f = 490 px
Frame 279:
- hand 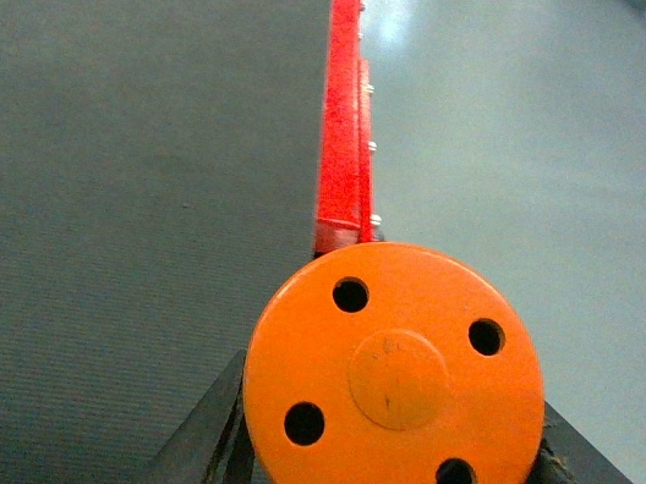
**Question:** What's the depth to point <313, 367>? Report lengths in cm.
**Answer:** 7.1 centimetres.

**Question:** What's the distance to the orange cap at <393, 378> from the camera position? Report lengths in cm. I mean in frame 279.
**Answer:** I'd estimate 7.0 centimetres.

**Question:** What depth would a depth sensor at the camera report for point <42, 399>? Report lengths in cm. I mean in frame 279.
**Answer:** It's 22.2 centimetres away.

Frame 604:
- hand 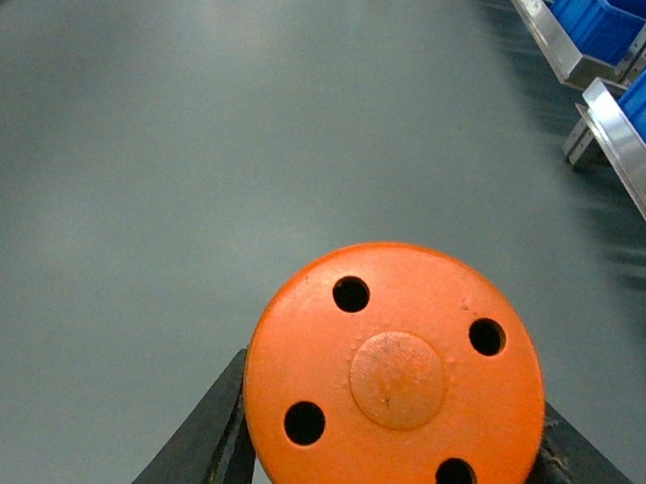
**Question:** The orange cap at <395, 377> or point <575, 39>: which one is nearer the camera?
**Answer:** The orange cap at <395, 377> is closer to the camera.

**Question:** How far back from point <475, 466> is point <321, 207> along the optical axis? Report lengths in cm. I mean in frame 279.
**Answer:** 26.5 centimetres more distance.

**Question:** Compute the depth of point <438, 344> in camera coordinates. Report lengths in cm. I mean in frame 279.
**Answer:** About 7.2 centimetres from the camera.

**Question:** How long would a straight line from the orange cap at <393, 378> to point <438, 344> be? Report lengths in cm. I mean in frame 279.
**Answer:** It's about 0.8 centimetres.

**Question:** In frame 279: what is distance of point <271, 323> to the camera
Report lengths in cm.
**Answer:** Roughly 7.4 centimetres from the viewpoint.

